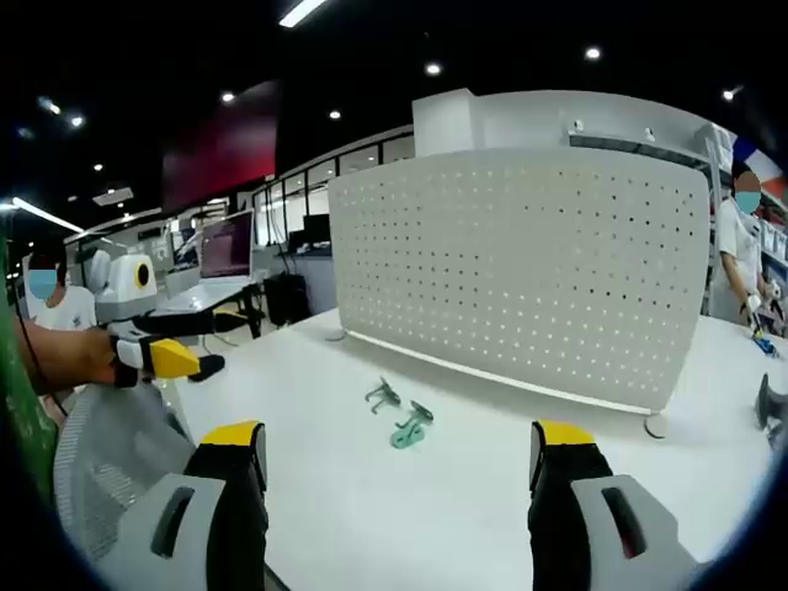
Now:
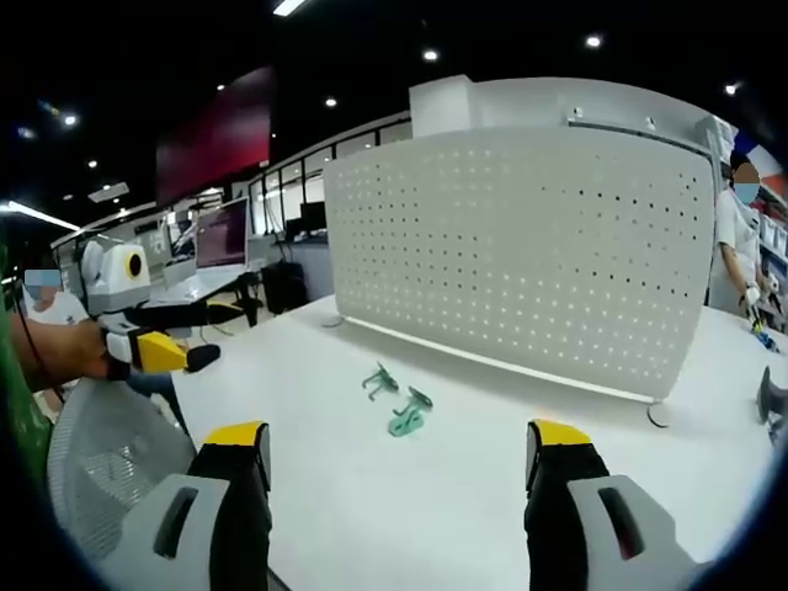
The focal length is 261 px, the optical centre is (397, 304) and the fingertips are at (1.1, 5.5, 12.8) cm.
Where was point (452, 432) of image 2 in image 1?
[454, 445]
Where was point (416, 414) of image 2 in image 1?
[418, 427]
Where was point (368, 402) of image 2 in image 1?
[371, 415]
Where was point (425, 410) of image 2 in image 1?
[426, 423]
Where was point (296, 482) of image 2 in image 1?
[298, 492]
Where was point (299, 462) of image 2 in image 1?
[303, 472]
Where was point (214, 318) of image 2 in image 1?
[221, 326]
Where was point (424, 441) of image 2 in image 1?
[425, 454]
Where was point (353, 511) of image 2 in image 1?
[356, 520]
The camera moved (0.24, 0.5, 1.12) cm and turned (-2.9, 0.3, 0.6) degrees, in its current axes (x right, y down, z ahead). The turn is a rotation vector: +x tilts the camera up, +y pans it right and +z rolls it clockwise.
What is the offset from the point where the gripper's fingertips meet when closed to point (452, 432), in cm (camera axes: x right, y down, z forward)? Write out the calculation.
In image 1: (454, 445)
Lens distortion: too large to triangulate
Depth by eye: about 28.5 cm
Right of the camera: about 6.6 cm
Down from the camera: about 15.6 cm
Offset = (right, down, depth) - fingertips = (6.6, 15.6, 28.5) - (1.1, 5.5, 12.8) = (5.5, 10.1, 15.7) cm
Is that point where the fingertips would close? no
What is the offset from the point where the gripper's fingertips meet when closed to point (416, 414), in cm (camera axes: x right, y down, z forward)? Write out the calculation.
In image 1: (418, 427)
Lens distortion: small
Corrected for the turn = (418, 427) rotated by (2.9, -0.3, -0.6) degrees = (417, 411)
Parallax in y = 411 - 414 = -3 px, too small to triangulate
Depth by eye: about 31.1 cm
Right of the camera: about 2.4 cm
Down from the camera: about 14.0 cm
Offset = (right, down, depth) - fingertips = (2.4, 14.0, 31.1) - (1.1, 5.5, 12.8) = (1.3, 8.5, 18.3) cm
Is that point where the fingertips would close? no
